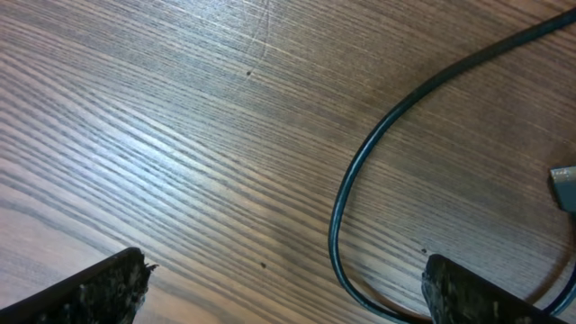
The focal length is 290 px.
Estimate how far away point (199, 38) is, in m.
0.150
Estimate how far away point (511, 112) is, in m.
0.145
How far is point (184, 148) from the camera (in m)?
0.173
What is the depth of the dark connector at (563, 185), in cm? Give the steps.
Physical size ≈ 2.4 cm
Opposite edges: (563, 167), (563, 210)
Apparent size = 210 - 167 = 43 px
Distance from the camera = focal length × physical size / apparent size = 290 × 2.4 / 43 = 16.2 cm
